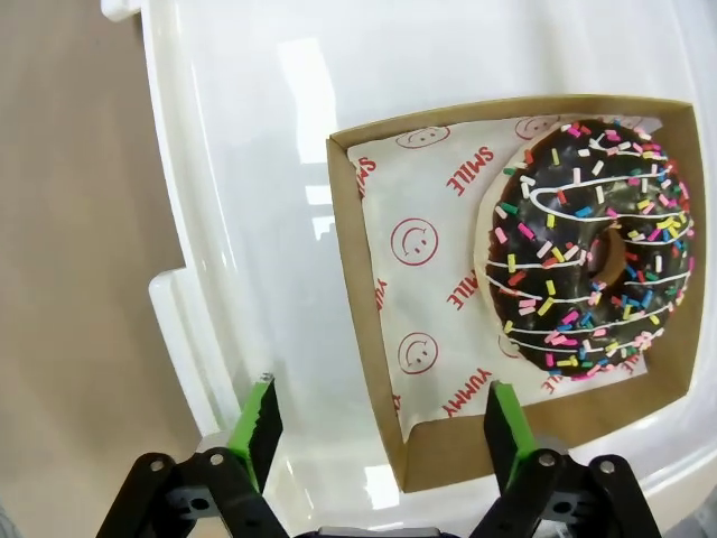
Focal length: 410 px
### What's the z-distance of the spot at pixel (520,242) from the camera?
around 12.9cm

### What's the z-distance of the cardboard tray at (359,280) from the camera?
around 14.1cm

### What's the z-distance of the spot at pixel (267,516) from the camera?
around 7.7cm

